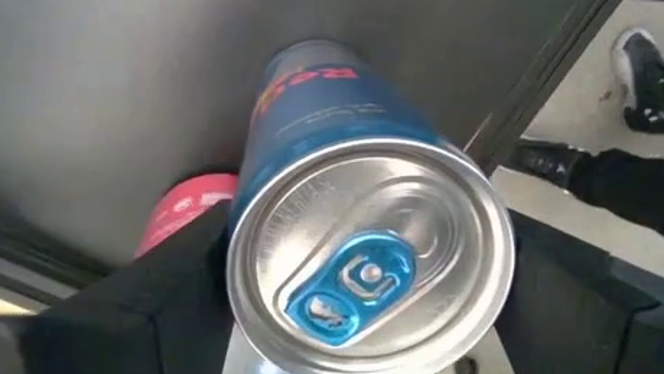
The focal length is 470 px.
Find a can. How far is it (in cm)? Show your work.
Pixel: (370, 253)
Endpoints: (248, 339), (435, 135)
Size in pixels = √((435 - 248)² + (339 - 135)²) = 277 px
Actual size ≈ 4.7 cm
Depth = focal length · actual size / size in pixels = 470 · 4.7 / 277 = 8.0 cm
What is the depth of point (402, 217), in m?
0.076
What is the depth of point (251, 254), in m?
0.077
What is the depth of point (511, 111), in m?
0.218
